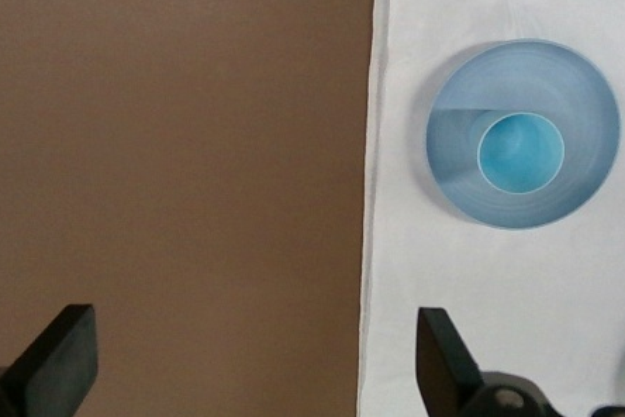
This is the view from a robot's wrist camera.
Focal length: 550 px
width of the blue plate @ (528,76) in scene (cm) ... 20
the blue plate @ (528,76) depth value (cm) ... 56
